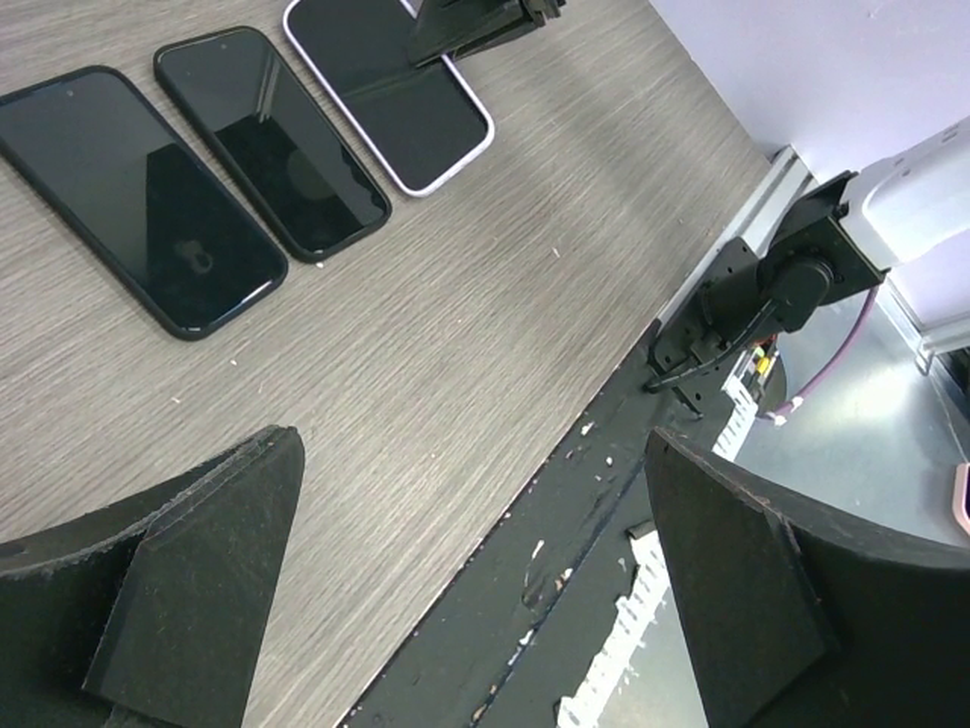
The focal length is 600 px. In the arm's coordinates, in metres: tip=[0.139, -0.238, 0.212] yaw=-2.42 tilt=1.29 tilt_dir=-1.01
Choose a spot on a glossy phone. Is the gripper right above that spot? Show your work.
Glossy phone: at (82, 135)
Where the gripper would land: (297, 523)
Error right in the picture ≈ -0.133 m
Error up in the picture ≈ 0.185 m
Picture right, in the arm's axes = (cos(yaw), sin(yaw)) = (cos(-2.42), sin(-2.42)) = (-0.751, -0.661)
Picture up, in the arm's axes = (-sin(yaw), cos(yaw)) = (0.661, -0.751)
Move = error right × picture right + error up × picture up = -0.133 × (-0.751, -0.661) + 0.185 × (0.661, -0.751) = (0.222, -0.051) m
New position = tip + move = (0.139, -0.238) + (0.222, -0.051) = (0.361, -0.289) m
Length of the move = √(0.222² + (-0.051)²) = 0.228 m
Lined up (within 0.02 m)? 0.228 ≥ 0.02, so no
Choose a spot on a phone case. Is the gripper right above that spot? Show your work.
Phone case: at (300, 254)
Where the gripper would land: (297, 523)
Error right in the picture ≈ -0.017 m
Error up in the picture ≈ 0.151 m
Picture right, in the arm's axes = (cos(yaw), sin(yaw)) = (cos(-2.42), sin(-2.42)) = (-0.751, -0.661)
Picture up, in the arm's axes = (-sin(yaw), cos(yaw)) = (0.661, -0.751)
Move = error right × picture right + error up × picture up = -0.017 × (-0.751, -0.661) + 0.151 × (0.661, -0.751) = (0.113, -0.102) m
New position = tip + move = (0.139, -0.238) + (0.113, -0.102) = (0.252, -0.340) m
Length of the move = √(0.113² + (-0.102)²) = 0.152 m
Lined up (within 0.02 m)? 0.152 ≥ 0.02, so no
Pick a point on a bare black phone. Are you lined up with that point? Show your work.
Bare black phone: at (228, 79)
Where the gripper would land: (297, 523)
Error right in the picture ≈ -0.073 m
Error up in the picture ≈ 0.252 m
Picture right, in the arm's axes = (cos(yaw), sin(yaw)) = (cos(-2.42), sin(-2.42)) = (-0.751, -0.661)
Picture up, in the arm's axes = (-sin(yaw), cos(yaw)) = (0.661, -0.751)
Move = error right × picture right + error up × picture up = -0.073 × (-0.751, -0.661) + 0.252 × (0.661, -0.751) = (0.221, -0.141) m
New position = tip + move = (0.139, -0.238) + (0.221, -0.141) = (0.360, -0.379) m
Length of the move = √(0.221² + (-0.141)²) = 0.262 m
Lined up (within 0.02 m)? 0.262 ≥ 0.02, so no
